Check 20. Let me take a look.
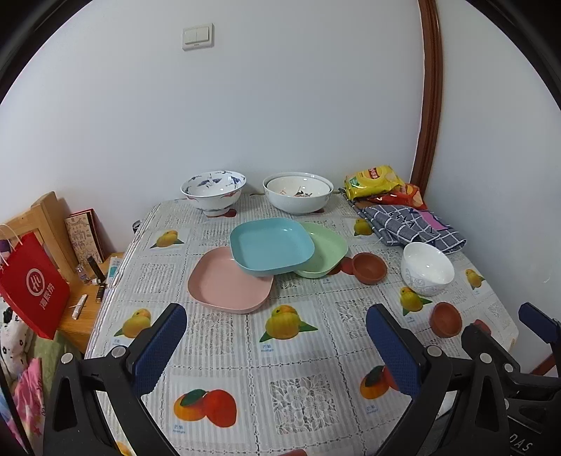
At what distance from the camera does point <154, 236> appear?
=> 18.8 inches.
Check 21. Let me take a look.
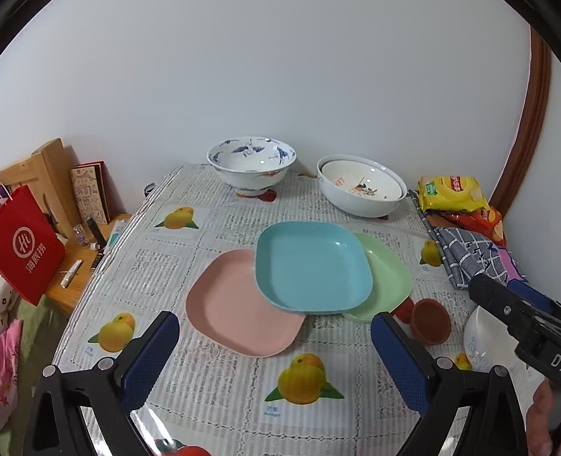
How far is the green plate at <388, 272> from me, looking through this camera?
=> 13.7 inches.
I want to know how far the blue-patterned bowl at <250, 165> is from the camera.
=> 20.9 inches.
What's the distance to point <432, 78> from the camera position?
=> 15.1 inches.
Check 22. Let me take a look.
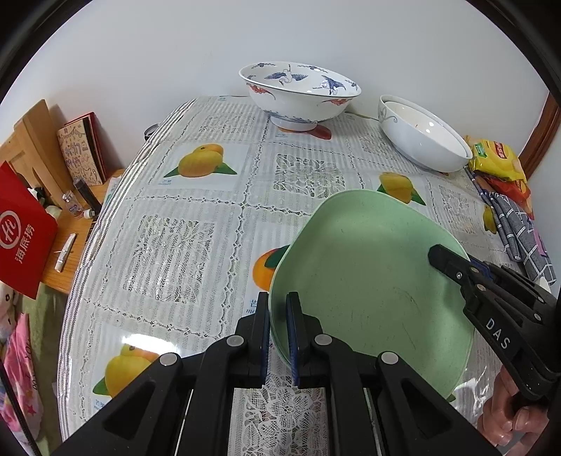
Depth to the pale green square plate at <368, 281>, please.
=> 5.7 inches.
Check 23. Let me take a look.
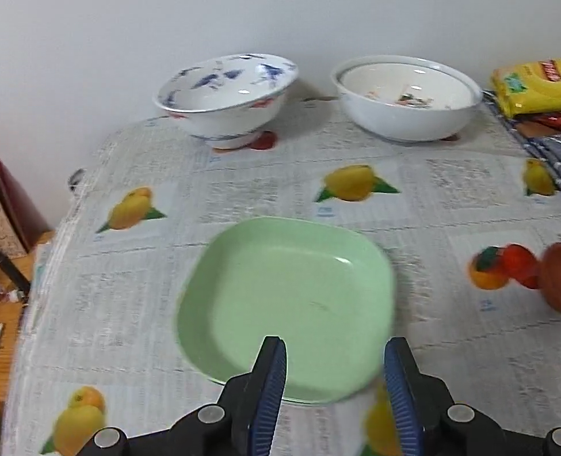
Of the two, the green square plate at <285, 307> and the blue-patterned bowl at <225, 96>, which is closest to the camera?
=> The green square plate.
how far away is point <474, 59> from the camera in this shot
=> 19.0 inches.
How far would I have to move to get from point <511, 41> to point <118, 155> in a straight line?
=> 25.7 inches.
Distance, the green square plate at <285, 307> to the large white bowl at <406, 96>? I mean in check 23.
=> 15.0 inches.
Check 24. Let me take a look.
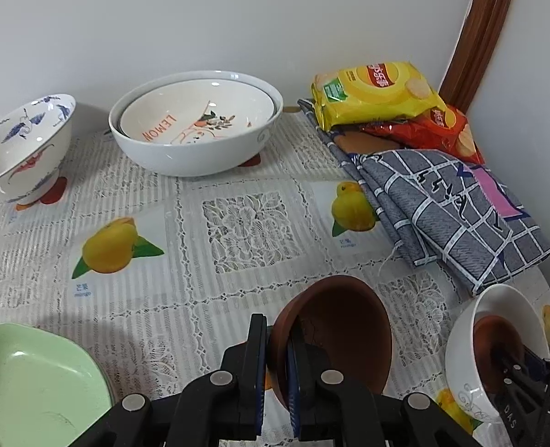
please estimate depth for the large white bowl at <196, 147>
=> 9.0 inches.
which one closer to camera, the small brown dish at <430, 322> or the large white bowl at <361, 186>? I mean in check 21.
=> The small brown dish.
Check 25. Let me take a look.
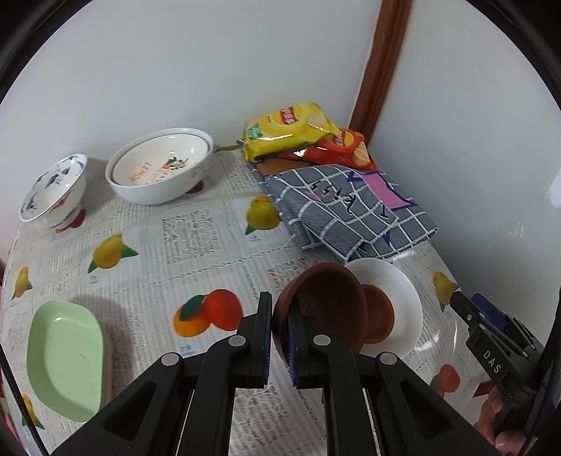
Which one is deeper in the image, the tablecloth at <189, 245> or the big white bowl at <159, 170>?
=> The big white bowl.
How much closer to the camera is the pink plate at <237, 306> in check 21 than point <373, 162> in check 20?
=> 15.8 inches.
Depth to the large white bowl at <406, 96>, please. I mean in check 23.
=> 18.8 inches.
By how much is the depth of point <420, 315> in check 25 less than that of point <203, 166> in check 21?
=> 14.4 inches.
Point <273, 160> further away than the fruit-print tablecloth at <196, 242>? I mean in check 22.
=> Yes.
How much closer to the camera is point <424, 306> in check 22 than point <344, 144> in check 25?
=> 10.1 inches.
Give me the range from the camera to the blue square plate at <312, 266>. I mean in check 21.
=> 11.9 inches.
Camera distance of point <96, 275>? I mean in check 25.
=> 8.7 inches.
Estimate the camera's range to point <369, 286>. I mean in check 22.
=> 5.7 inches.
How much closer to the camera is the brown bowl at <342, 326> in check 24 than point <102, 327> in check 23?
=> 5.8 inches.
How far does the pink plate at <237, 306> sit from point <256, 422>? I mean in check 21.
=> 5.8 inches.
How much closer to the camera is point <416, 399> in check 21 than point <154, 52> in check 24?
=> 10.0 inches.
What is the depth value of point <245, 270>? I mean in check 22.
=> 6.8 inches.
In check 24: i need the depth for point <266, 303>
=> 8.5 inches.
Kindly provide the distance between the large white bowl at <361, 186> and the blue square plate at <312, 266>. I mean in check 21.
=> 12.0 inches.
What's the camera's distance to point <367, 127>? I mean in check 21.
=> 19.4 inches.
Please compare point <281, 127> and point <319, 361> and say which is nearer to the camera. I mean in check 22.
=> Point <319, 361>.
